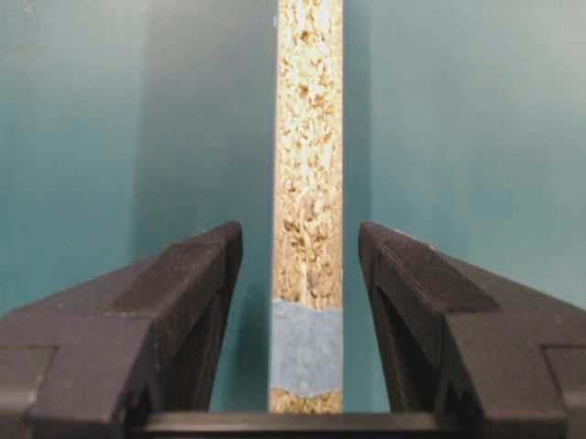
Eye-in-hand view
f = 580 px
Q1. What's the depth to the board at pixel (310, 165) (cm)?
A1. Close to 4.9 cm.

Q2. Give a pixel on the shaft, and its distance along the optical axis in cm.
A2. This photo doesn't show any shaft.

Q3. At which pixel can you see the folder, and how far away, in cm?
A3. The camera can't see the folder from here.

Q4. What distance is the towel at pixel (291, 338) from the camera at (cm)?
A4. I can't find the towel in this picture.

